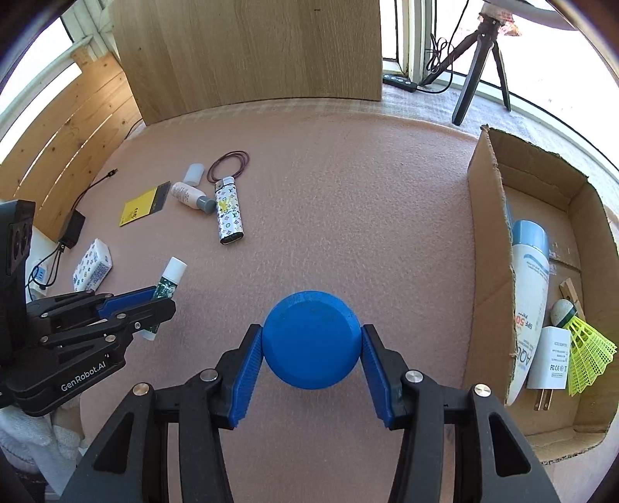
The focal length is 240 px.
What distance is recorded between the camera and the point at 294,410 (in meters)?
0.14

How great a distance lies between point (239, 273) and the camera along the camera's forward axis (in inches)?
7.69

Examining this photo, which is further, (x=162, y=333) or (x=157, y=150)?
(x=157, y=150)

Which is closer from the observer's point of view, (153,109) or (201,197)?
(201,197)

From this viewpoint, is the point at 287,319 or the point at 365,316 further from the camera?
the point at 365,316

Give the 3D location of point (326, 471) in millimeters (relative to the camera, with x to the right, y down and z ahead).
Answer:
(11, 142, 122)

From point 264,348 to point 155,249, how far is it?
0.663 ft

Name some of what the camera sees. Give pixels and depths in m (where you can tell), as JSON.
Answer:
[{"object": "blue disc", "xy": [312, 339], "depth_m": 0.106}, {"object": "cardboard box", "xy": [491, 248], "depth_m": 0.131}, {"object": "white sunscreen tube", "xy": [528, 286]}]

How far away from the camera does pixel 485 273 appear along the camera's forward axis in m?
0.14

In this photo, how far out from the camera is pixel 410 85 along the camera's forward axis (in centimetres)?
27.8

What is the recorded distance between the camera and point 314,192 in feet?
0.71

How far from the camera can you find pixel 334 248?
0.19 m

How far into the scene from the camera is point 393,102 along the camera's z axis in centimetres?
27.2

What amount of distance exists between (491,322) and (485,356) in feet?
0.07

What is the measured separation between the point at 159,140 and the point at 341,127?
0.35 metres

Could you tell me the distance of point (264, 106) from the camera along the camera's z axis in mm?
314

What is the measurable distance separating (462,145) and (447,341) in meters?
0.23

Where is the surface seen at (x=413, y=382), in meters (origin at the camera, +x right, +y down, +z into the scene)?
(0.035, 0.039, 0.070)
